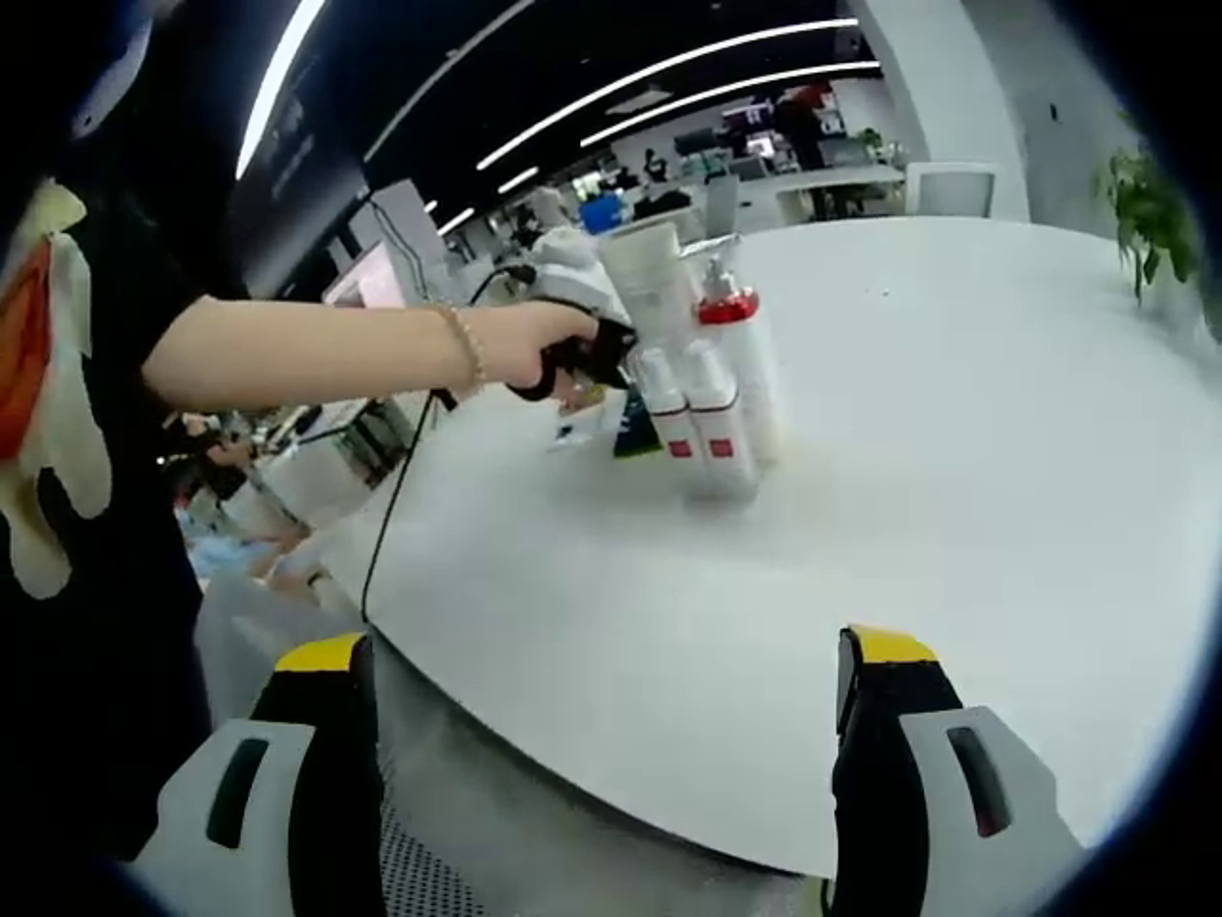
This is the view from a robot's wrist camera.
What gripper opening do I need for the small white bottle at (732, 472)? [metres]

approx. 0.032m

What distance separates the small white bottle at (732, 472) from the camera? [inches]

approx. 10.4in

